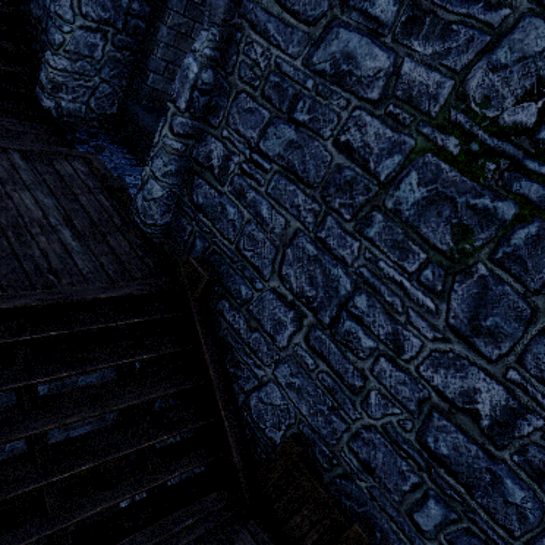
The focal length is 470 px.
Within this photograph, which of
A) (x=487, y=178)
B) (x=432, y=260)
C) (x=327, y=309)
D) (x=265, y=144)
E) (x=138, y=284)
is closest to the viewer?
(x=487, y=178)

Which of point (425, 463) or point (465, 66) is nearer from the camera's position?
point (465, 66)

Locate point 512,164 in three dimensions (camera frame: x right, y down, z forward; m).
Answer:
(1.57, -0.70, 3.28)

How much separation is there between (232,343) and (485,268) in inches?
108

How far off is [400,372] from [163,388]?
7.77ft

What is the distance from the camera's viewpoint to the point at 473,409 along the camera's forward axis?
3515 millimetres

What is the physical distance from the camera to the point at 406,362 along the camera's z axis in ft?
12.6

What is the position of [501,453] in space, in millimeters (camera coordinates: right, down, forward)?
(1615, 1292, 3405)

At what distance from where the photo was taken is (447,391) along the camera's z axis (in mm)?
3634

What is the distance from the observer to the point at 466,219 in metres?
3.48

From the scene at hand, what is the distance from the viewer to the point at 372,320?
4.01m

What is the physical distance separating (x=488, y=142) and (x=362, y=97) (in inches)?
43.1

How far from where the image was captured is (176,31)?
7174mm

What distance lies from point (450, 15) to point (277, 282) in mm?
2540

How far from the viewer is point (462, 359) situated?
11.7ft

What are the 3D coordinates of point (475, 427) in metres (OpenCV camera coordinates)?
(1.48, 1.14, 3.51)

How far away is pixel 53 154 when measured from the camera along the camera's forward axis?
656cm

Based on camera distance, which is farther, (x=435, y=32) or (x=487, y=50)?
(x=435, y=32)

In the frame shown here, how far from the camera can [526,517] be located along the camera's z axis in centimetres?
332

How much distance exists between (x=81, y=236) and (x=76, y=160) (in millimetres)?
1953

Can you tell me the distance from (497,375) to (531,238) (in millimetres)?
973

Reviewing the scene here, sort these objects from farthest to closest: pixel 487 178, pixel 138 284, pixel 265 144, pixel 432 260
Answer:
pixel 138 284, pixel 265 144, pixel 432 260, pixel 487 178

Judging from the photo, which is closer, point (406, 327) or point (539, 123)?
point (539, 123)
